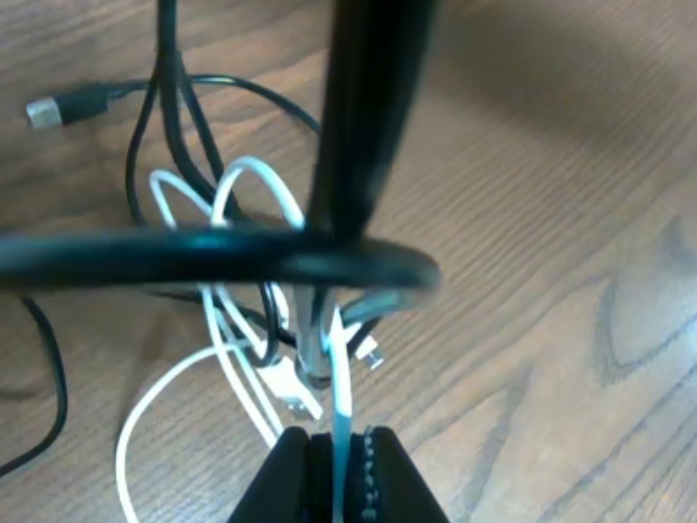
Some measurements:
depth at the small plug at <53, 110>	9.9 inches
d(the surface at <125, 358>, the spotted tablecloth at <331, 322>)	can't see any spotted tablecloth
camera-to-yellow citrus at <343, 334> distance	no yellow citrus in this image
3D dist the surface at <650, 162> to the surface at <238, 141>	10.5 inches
